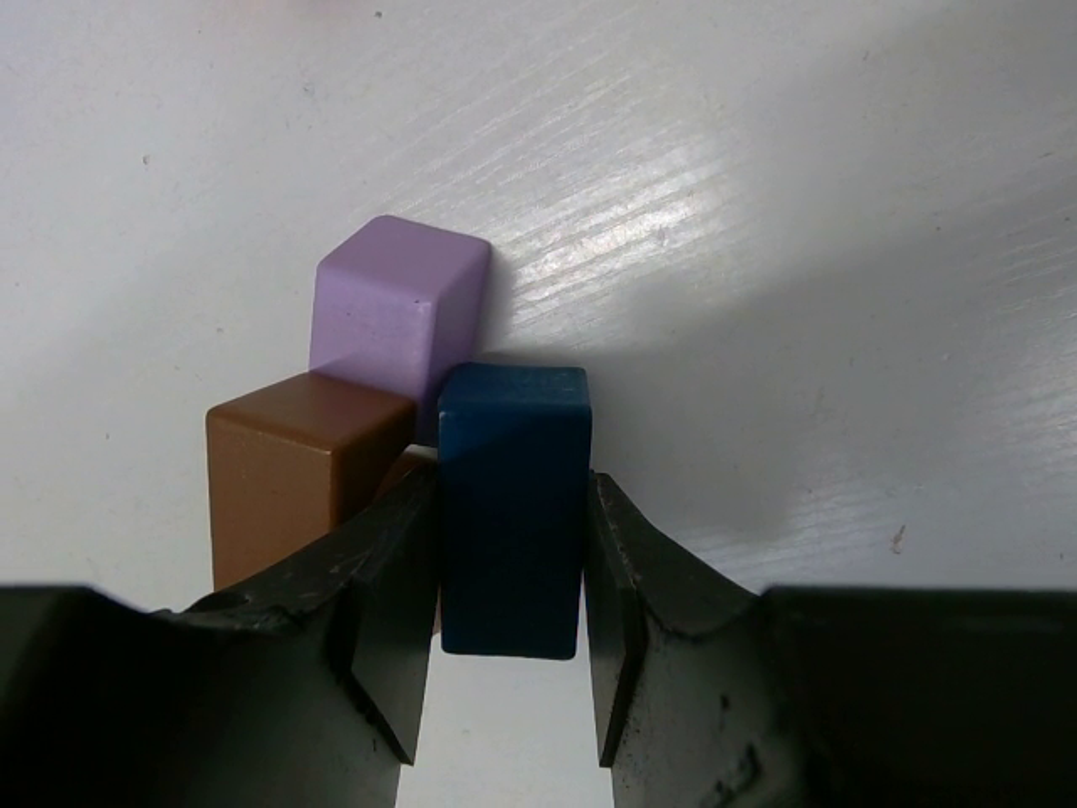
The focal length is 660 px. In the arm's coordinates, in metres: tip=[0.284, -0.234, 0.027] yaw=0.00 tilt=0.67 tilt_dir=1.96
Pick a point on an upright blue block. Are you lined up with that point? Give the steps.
Upright blue block: pixel (514, 455)
Where the gripper would land if it went straight down: (511, 484)
Gap right in the image ≈ 0.007 m
Gap up in the image ≈ 0.013 m
Image right, in the arm's axes = (cos(yaw), sin(yaw)) = (cos(0.00), sin(0.00)) = (1.000, 0.000)
Image up, in the arm's axes = (-sin(yaw), cos(yaw)) = (0.000, 1.000)
Move = gap right × image right + gap up × image up = 0.007 × (1.000, 0.000) + 0.013 × (0.000, 1.000) = (0.007, 0.013) m
Goal = tip + move = (0.284, -0.234) + (0.007, 0.013) = (0.291, -0.221) m
Length of the move = √(0.007² + 0.013²) = 0.015 m
Lined up (within 0.02 m)? 0.015 < 0.02, so yes
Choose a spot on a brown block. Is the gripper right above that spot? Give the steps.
Brown block: pixel (295, 480)
Where the gripper would land if it went straight down: (511, 484)
Gap right in the image ≈ -0.029 m
Gap up in the image ≈ 0.011 m
Image right, in the arm's axes = (cos(yaw), sin(yaw)) = (cos(0.00), sin(0.00)) = (1.000, 0.000)
Image up, in the arm's axes = (-sin(yaw), cos(yaw)) = (0.000, 1.000)
Move = gap right × image right + gap up × image up = -0.029 × (1.000, 0.000) + 0.011 × (0.000, 1.000) = (-0.029, 0.011) m
Goal = tip + move = (0.284, -0.234) + (-0.029, 0.011) = (0.255, -0.223) m
Length of the move = √((-0.029)² + 0.011²) = 0.031 m
Lined up (within 0.02 m)? 0.031 ≥ 0.02, so no
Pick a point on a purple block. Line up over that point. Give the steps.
Purple block: pixel (396, 312)
Where the gripper would land if it went straight down: (511, 484)
Gap right in the image ≈ -0.022 m
Gap up in the image ≈ 0.039 m
Image right, in the arm's axes = (cos(yaw), sin(yaw)) = (cos(0.00), sin(0.00)) = (1.000, 0.000)
Image up, in the arm's axes = (-sin(yaw), cos(yaw)) = (0.000, 1.000)
Move = gap right × image right + gap up × image up = -0.022 × (1.000, 0.000) + 0.039 × (0.000, 1.000) = (-0.022, 0.039) m
Goal = tip + move = (0.284, -0.234) + (-0.022, 0.039) = (0.262, -0.195) m
Length of the move = √((-0.022)² + 0.039²) = 0.045 m
Lined up to begin with (within 0.02 m)? 0.045 ≥ 0.02, so no
